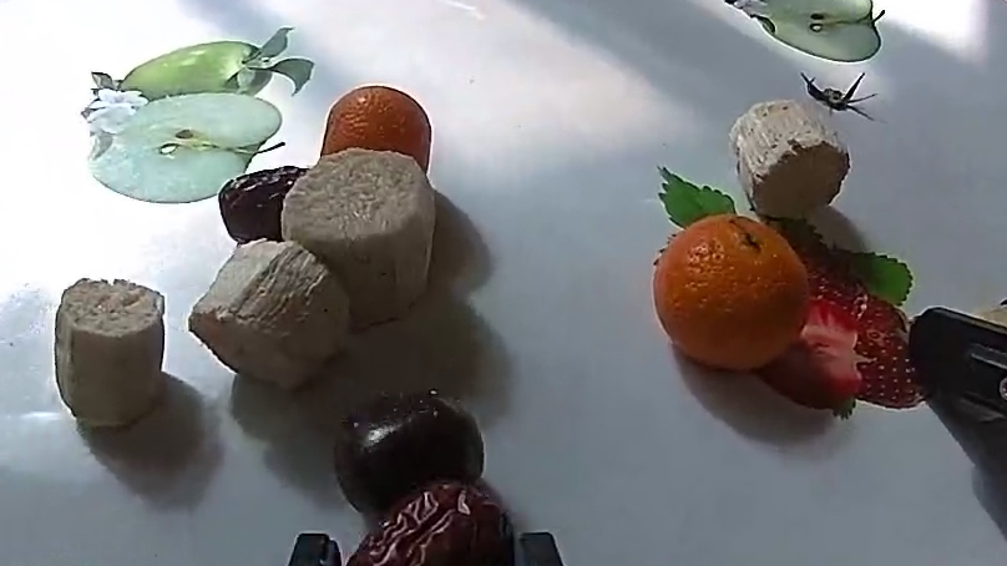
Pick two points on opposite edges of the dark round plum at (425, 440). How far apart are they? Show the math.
True size ~ 2.7 cm
Edge pixels: (335, 475), (475, 421)
Size in pixels = sqrt((475 - 335)**2 + (475 - 421)**2) = 150 px
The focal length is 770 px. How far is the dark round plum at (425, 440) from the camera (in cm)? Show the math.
Depth = focal length * true size / size in pixels = 770 * 2.7 / 150 = 13.9 cm
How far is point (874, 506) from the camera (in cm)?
14.5
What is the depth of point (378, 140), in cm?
17.6
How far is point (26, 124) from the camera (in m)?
0.224
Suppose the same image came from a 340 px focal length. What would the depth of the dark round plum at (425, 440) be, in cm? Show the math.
Depth = focal length * true size / size in pixels = 340 * 2.7 / 150 = 6.1 cm
